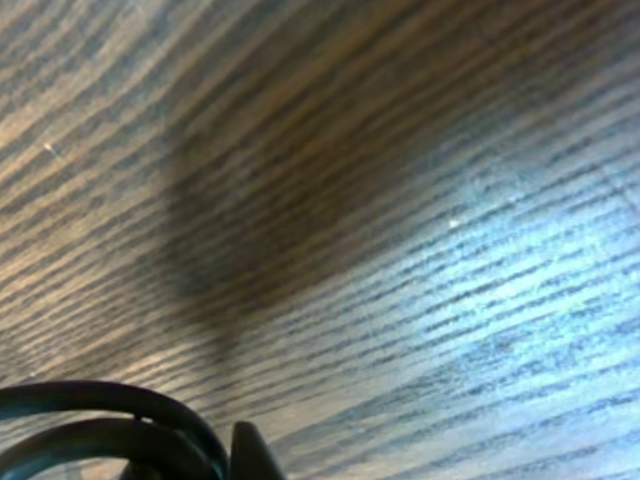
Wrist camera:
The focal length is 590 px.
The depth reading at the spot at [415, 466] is 119 millimeters.
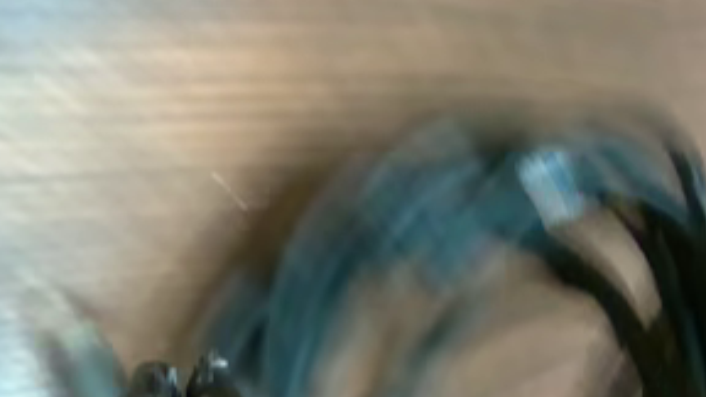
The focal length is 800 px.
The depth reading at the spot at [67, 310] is 152 millimeters.
